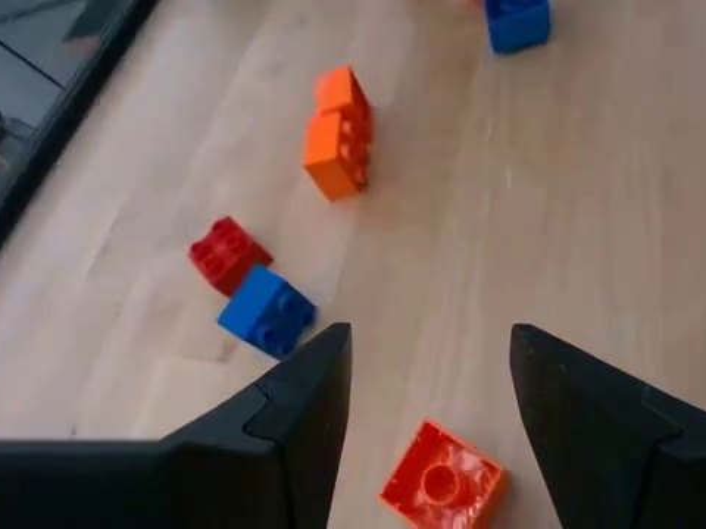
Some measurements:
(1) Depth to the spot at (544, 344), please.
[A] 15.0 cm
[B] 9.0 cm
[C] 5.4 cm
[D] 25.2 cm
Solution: B
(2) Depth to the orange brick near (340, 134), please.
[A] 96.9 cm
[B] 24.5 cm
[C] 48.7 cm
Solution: B
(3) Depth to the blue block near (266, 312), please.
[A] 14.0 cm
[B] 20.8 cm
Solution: B
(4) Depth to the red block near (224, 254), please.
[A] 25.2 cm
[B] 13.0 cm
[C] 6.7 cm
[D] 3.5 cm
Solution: A
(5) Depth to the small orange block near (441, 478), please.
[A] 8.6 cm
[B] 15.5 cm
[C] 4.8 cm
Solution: B
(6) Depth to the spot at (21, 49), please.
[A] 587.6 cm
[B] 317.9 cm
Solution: B
